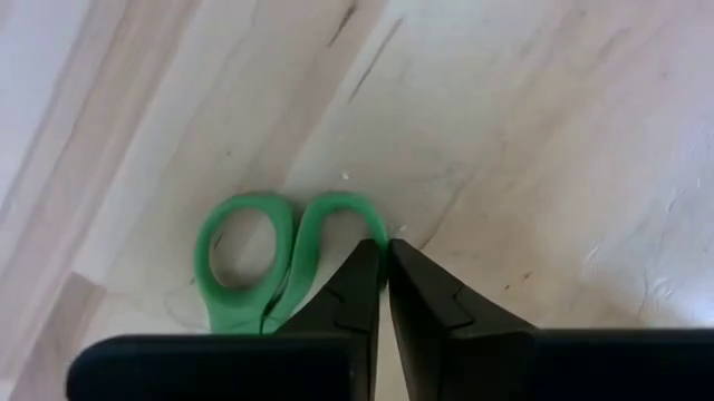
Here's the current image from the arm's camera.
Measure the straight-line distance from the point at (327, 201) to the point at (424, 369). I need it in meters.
0.055 meters
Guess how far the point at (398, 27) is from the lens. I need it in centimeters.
10.4 centimeters
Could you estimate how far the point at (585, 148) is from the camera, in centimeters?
10.9 centimeters
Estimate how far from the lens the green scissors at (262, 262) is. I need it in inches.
4.6 inches
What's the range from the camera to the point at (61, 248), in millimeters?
118 millimeters
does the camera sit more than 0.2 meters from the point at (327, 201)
no
